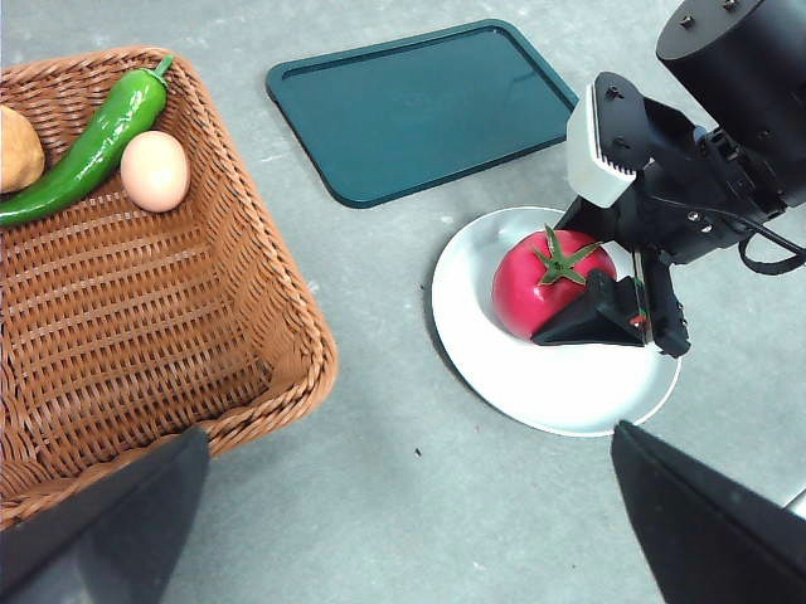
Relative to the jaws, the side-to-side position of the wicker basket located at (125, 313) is 0.182 m left.
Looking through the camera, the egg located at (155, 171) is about 0.375 m away.
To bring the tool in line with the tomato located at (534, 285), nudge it right.
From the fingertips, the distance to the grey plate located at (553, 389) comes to 0.293 m.
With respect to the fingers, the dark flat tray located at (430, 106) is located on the right.
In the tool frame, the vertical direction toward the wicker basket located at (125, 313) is down.
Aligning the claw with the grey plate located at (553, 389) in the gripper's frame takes 0.097 m right and 0.125 m down.
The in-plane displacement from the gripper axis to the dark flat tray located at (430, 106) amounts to 0.015 m right and 0.056 m up.
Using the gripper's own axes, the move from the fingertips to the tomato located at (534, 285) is 0.077 m right, 0.047 m down and 0.243 m forward.
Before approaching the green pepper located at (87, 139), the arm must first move 0.217 m left and 0.039 m up.
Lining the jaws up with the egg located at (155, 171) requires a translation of 0.169 m left and 0.020 m up.
